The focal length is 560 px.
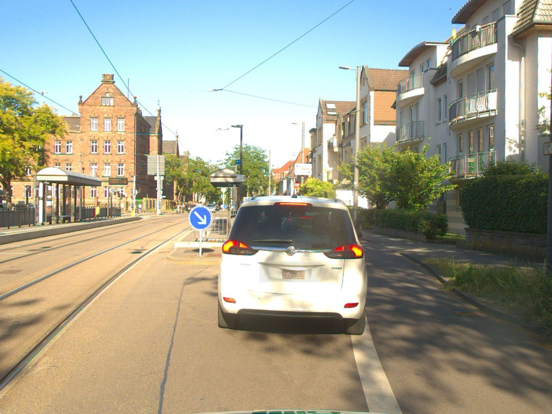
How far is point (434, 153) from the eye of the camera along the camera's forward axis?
3469cm

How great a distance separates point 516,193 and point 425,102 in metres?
20.4

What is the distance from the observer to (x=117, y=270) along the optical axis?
12.9 m

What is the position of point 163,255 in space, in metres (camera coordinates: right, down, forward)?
(-3.29, 1.36, 16.28)

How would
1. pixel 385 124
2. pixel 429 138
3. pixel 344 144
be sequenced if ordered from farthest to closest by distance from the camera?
pixel 344 144, pixel 385 124, pixel 429 138

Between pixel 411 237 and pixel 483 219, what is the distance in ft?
23.2

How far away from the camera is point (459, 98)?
99.7 ft

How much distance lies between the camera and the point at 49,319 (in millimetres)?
7414

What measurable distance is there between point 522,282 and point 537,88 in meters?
18.1

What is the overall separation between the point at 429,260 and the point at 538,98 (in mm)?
12587

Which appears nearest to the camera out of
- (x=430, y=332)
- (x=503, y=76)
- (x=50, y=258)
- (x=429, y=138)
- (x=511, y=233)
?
(x=430, y=332)

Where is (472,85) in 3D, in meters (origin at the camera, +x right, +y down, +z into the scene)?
(10.05, -5.94, 28.66)

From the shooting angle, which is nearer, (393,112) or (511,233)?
(511,233)

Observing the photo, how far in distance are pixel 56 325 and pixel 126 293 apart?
247cm

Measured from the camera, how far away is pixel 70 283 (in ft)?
35.4

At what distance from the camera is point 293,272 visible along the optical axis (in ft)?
20.6

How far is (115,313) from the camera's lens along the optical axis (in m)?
7.91

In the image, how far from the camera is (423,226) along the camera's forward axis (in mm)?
23729

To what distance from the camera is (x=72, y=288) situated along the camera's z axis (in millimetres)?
10120

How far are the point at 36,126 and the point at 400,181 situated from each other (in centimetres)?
4016

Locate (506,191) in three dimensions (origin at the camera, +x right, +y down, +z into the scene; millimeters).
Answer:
(6794, -443, 16520)

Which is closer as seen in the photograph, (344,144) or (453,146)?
(453,146)

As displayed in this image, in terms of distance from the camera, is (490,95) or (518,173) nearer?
(518,173)
